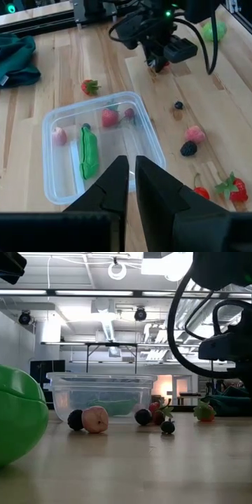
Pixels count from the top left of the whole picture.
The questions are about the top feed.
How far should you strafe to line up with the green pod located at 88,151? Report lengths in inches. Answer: Left: 2.2 in.
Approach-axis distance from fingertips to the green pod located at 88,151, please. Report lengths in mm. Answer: 260 mm.
